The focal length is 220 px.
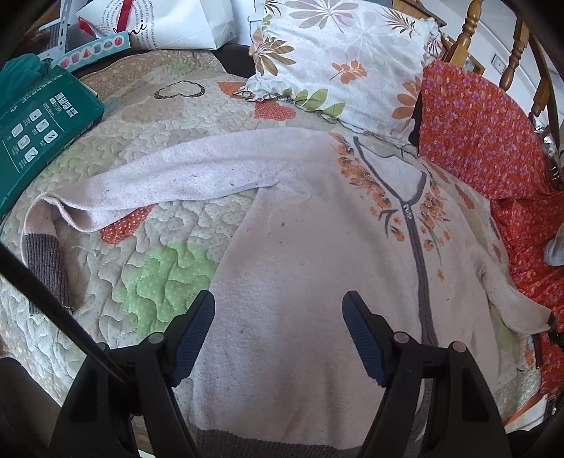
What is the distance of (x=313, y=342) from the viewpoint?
15.0 centimetres

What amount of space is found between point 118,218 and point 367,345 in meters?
0.215

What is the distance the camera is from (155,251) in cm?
16.0

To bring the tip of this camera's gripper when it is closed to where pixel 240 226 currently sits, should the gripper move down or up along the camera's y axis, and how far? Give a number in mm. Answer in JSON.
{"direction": "up", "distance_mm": 44}

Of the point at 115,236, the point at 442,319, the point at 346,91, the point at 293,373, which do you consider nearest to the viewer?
the point at 293,373

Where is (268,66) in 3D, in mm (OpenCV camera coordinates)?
(-22, -372, 367)

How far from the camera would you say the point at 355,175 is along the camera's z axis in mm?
313

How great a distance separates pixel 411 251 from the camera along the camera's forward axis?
0.242 meters

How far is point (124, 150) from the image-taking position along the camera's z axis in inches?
8.37

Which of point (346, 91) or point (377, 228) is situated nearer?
point (377, 228)

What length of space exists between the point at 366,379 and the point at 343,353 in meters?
0.034

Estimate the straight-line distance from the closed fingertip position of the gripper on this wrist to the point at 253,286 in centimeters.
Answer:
4.0

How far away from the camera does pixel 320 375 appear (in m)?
0.136

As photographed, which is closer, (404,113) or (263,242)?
(263,242)

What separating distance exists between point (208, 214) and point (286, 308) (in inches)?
4.56

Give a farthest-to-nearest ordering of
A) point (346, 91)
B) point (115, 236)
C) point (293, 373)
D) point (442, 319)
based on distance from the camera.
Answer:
point (346, 91)
point (442, 319)
point (115, 236)
point (293, 373)

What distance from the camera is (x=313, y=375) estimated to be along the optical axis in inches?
5.30

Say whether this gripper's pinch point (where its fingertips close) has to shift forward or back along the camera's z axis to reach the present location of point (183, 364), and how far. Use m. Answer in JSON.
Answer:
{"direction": "back", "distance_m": 0.065}

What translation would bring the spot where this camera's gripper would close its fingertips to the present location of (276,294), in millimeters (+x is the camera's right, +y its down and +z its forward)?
(-2, 11, 37)

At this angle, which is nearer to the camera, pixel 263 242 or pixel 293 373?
pixel 293 373

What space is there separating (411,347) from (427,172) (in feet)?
1.669

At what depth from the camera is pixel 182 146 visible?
0.220 m

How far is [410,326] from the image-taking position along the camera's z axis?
17.7 cm

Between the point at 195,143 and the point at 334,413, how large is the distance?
30.3 centimetres

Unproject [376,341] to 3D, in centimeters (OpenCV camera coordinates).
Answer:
(3.8, 4.0, 7.1)

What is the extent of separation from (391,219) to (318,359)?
0.215 meters

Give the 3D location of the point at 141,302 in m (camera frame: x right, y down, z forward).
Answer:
(-0.103, 0.049, 0.134)
